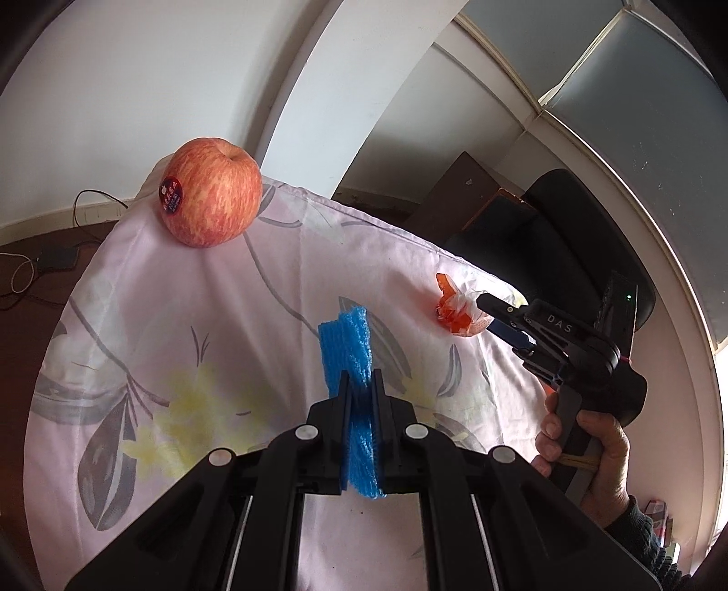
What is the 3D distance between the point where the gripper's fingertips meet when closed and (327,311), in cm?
9.4

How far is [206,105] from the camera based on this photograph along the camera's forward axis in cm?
49.7

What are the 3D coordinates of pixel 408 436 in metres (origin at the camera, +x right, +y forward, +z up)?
(0.014, 0.076, -0.038)

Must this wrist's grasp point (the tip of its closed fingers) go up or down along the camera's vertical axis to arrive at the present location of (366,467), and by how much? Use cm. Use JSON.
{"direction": "down", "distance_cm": 3.5}

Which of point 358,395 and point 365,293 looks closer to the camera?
point 358,395

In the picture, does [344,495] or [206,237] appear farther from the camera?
[206,237]

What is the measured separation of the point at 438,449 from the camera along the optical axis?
70mm

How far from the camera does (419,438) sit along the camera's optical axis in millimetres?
75

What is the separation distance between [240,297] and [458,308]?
192mm

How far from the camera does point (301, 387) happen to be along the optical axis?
171mm

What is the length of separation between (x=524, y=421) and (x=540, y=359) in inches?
3.30

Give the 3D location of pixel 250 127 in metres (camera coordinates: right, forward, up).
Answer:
(-0.309, 0.618, 0.506)

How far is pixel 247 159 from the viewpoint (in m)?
0.171

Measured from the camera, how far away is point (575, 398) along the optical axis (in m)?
0.163

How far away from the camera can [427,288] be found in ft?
0.974

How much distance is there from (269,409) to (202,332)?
0.208 ft

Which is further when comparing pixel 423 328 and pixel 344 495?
pixel 423 328

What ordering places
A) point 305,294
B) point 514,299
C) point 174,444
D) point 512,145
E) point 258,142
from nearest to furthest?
point 174,444 < point 305,294 < point 514,299 < point 258,142 < point 512,145

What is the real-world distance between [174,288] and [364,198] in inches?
46.55

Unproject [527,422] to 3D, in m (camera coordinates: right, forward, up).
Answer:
(0.194, 0.267, -0.133)

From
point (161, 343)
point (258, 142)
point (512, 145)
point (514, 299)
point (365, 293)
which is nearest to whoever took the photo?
point (161, 343)

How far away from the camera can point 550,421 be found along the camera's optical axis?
16.9 centimetres

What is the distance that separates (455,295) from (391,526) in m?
0.206

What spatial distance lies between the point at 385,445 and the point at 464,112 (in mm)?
1345

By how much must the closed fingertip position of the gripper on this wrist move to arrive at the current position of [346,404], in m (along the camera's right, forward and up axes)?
(-0.005, -0.035, 0.000)

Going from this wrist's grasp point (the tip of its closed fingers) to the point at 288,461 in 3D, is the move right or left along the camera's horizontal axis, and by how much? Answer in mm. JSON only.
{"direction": "left", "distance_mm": 19}

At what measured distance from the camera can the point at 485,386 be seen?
10.31 inches
